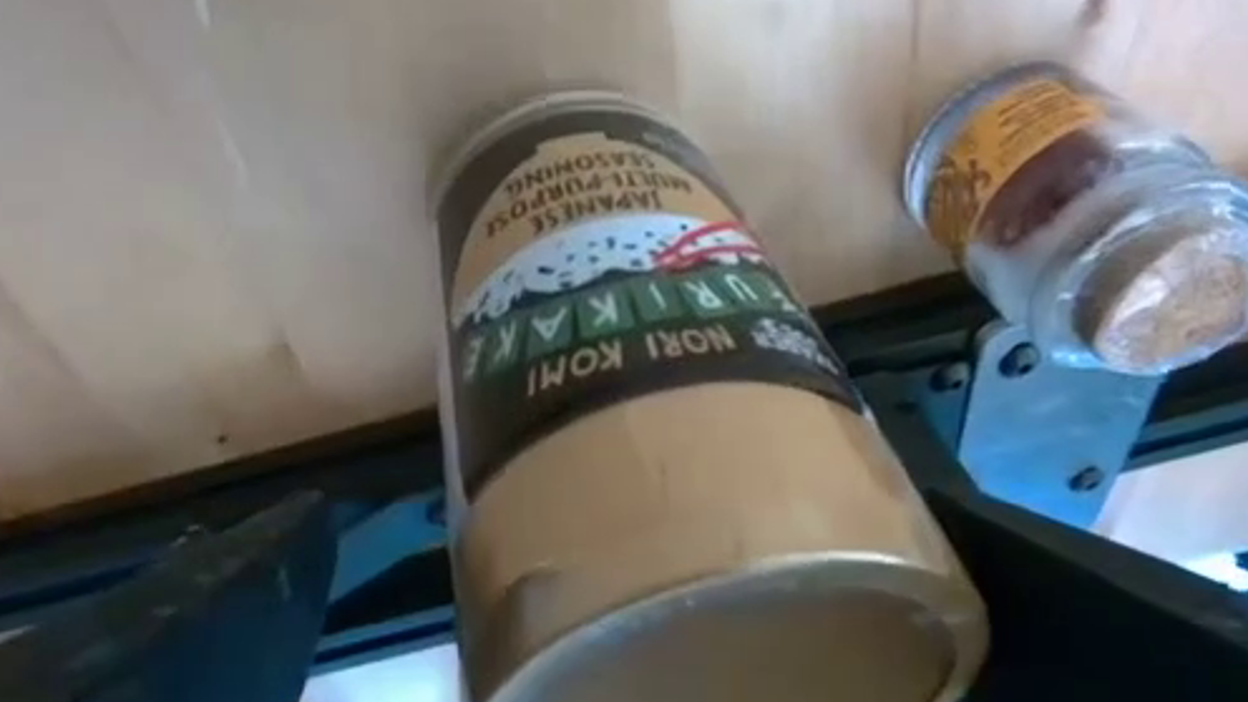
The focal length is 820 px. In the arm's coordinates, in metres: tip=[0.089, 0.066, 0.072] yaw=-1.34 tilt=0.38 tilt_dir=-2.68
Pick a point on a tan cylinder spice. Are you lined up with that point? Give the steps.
Tan cylinder spice: at (723, 630)
Spot straight below the gripper: (620, 530)
Error right in the image ≈ 0.005 m
Error up in the image ≈ 0.014 m (as if seen from straight overhead; perspective puts the point's pixel below the landing spot)
Image right, in the arm's axes = (cos(yaw), sin(yaw)) = (cos(-1.34), sin(-1.34)) = (0.229, -0.973)
Image up, in the arm's axes = (-sin(yaw), cos(yaw)) = (0.973, 0.229)
Move = error right × image right + error up × image up = 0.005 × (0.229, -0.973) + 0.014 × (0.973, 0.229) = (0.015, -0.002) m
Goal = tip + move = (0.089, 0.066) + (0.015, -0.002) = (0.104, 0.064) m
Length of the move = √(0.015² + (-0.002)²) = 0.015 m
Lined up (within 0.02 m)? 0.015 < 0.02, so yes
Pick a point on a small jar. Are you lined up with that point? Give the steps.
Small jar: at (1108, 237)
Spot straight below the gripper: (620, 530)
Error right in the image ≈ 0.086 m
Error up in the image ≈ 0.017 m
Image right, in the arm's axes = (cos(yaw), sin(yaw)) = (cos(-1.34), sin(-1.34)) = (0.229, -0.973)
Image up, in the arm's axes = (-sin(yaw), cos(yaw)) = (0.973, 0.229)
Move = error right × image right + error up × image up = 0.086 × (0.229, -0.973) + 0.017 × (0.973, 0.229) = (0.036, -0.080) m
Goal = tip + move = (0.089, 0.066) + (0.036, -0.080) = (0.125, -0.014) m
Length of the move = √(0.036² + (-0.080)²) = 0.088 m
Lined up (within 0.02 m)? 0.088 ≥ 0.02, so no
